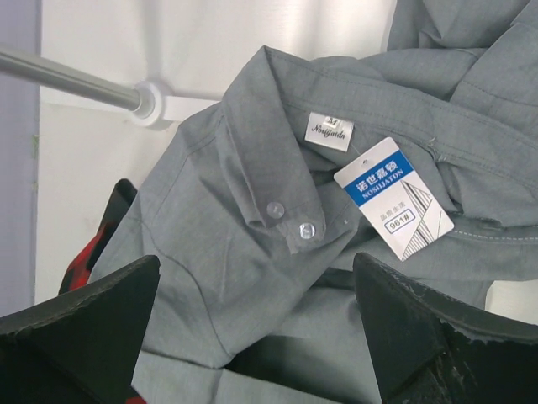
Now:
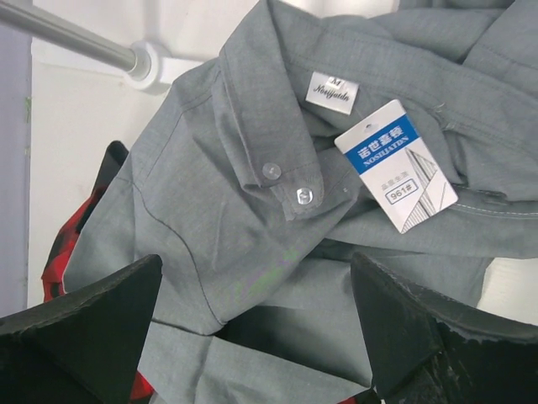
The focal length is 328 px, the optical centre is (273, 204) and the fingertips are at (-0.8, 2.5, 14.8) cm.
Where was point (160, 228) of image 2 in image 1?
[169, 264]
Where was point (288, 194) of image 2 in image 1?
[292, 230]
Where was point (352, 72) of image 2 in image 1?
[347, 112]
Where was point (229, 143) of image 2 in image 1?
[234, 183]
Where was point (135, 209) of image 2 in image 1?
[144, 246]
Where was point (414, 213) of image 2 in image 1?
[413, 241]
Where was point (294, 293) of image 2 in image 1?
[301, 323]
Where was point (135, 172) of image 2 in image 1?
[144, 211]
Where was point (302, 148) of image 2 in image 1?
[303, 186]
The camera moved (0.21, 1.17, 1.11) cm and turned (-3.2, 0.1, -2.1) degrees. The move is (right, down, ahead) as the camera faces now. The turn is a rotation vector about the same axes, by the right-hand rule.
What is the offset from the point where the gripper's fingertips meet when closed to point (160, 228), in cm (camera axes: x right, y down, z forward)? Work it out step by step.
Same point in image 1: (169, 264)
Lens distortion: small
Corrected for the turn = (169, 264) rotated by (3.2, -0.1, 2.1) degrees = (167, 241)
Parallax in y = 241 - 228 = 13 px
Pixels from centre = 241 - 204 = 37 px
Depth = (focal length * move down - pixels from centre * move ahead) / parallax = (328 * 1.17 - 37 * 1.11) / 13 = (383.76 - 41.07) / 13 = 342.69 / 13 = 26.4 cm
Right of the camera = (x - centre x) * depth / focal length = (160 - 273) * 26.4 / 328 = -9.1 cm
Down from the camera = (y - centre y) * depth / focal length = (228 - 204) * 26.4 / 328 = 1.9 cm
Offset = (right, down, depth) - fingertips = (-9.1, 1.9, 26.4) - (-0.8, 2.5, 14.8) = (-8.3, -0.6, 11.6) cm
Between the fingers? no
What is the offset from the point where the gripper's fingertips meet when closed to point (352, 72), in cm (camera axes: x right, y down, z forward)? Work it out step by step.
Same point in image 1: (347, 112)
Lens distortion: small
Corrected for the turn = (347, 112) rotated by (3.2, -0.1, 2.1) degrees = (351, 95)
Parallax in y = 95 - 72 = 23 px
Pixels from centre = 95 - 204 = -109 px
Depth = (focal length * move down - pixels from centre * move ahead) / parallax = (328 * 1.17 - (-109) * 1.11) / 23 = (383.76 - (-120.99)) / 23 = 504.75 / 23 = 21.9 cm
Right of the camera = (x - centre x) * depth / focal length = (352 - 273) * 21.9 / 328 = 5.3 cm
Down from the camera = (y - centre y) * depth / focal length = (72 - 204) * 21.9 / 328 = -8.8 cm
Offset = (right, down, depth) - fingertips = (5.3, -8.8, 21.9) - (-0.8, 2.5, 14.8) = (6.1, -11.3, 7.1) cm
Between the fingers? no
